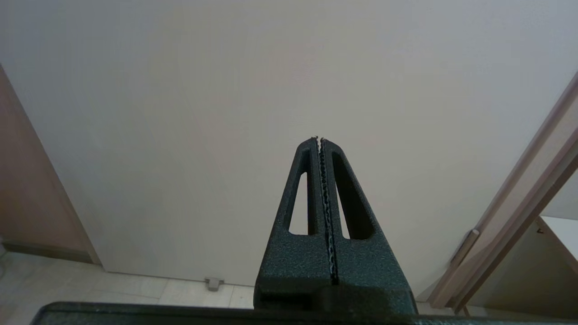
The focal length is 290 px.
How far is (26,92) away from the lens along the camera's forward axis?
487 mm

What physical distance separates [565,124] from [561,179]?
114 millimetres

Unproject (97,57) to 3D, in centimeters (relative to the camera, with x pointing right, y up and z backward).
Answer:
(-30.6, 16.7, -44.7)

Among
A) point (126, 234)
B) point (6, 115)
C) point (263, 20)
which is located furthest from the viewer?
point (126, 234)

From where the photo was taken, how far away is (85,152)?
0.556 metres

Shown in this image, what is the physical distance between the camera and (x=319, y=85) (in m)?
0.451

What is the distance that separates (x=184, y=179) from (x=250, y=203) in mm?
144

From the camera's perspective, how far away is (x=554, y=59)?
1.300 ft

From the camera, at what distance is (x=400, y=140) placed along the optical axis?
49.7 cm

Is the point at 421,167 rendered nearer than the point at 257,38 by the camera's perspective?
No

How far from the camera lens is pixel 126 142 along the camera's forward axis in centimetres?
53.8

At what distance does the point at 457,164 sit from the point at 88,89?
2.149 ft

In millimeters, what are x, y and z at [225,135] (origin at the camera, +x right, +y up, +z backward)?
(-118, 50, -514)

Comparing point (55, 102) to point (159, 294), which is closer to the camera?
point (55, 102)

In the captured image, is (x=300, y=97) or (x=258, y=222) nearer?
(x=300, y=97)

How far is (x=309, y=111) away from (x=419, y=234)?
1.273 ft

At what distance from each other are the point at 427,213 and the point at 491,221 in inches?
4.82

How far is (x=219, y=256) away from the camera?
73.2 cm

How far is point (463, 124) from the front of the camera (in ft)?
1.538

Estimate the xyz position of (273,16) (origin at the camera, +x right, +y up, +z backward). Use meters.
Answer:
(-0.024, 0.205, -0.398)

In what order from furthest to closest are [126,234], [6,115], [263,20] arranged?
1. [126,234]
2. [6,115]
3. [263,20]

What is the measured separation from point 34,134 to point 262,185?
1.456ft

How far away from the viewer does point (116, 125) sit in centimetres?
51.7
